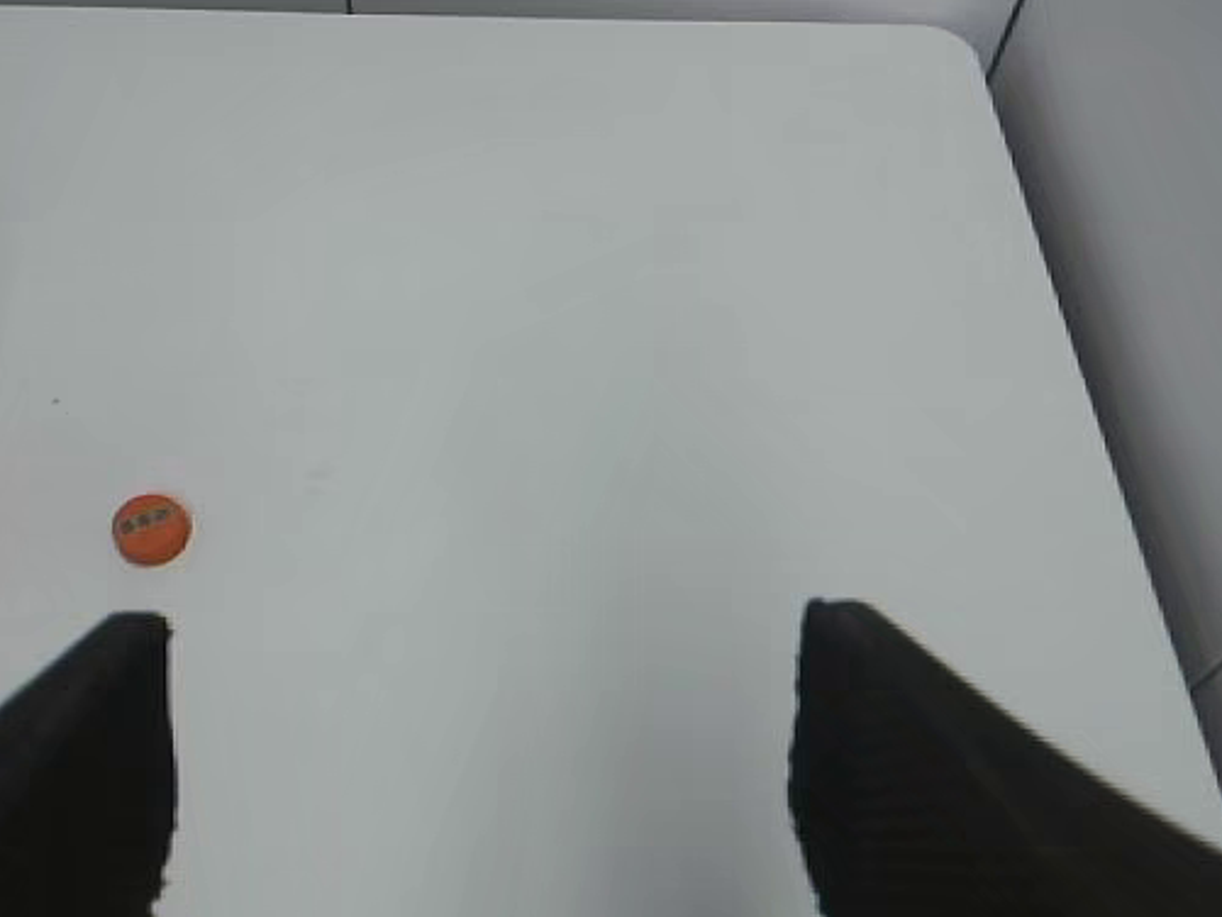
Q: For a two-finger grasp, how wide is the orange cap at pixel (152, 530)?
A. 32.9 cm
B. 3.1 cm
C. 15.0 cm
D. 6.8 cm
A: B
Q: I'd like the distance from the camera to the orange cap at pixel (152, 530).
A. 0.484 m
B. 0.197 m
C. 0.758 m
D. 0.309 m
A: A
